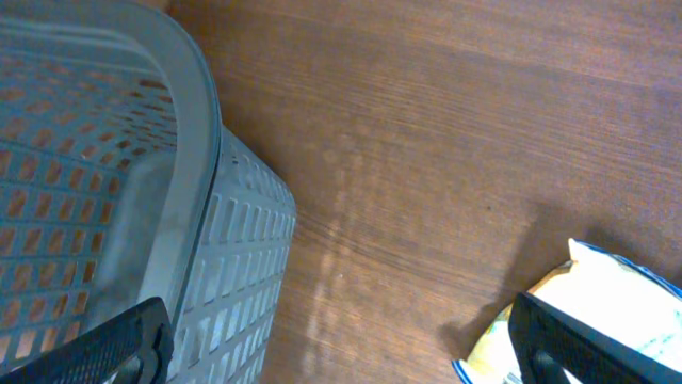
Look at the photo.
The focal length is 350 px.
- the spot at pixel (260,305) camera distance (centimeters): 33
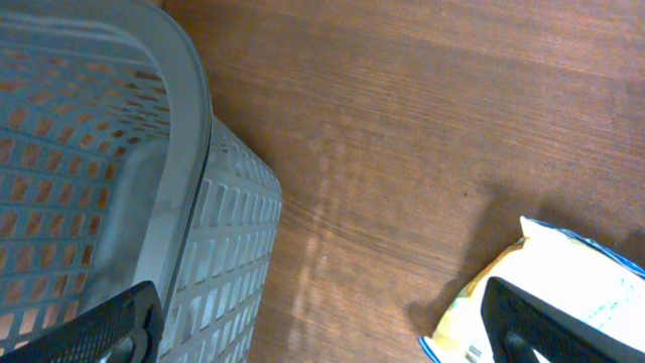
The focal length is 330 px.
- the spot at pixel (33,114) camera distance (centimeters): 30
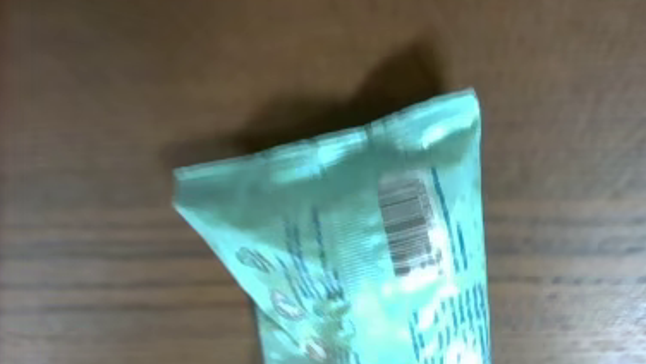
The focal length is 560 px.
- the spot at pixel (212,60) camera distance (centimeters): 16
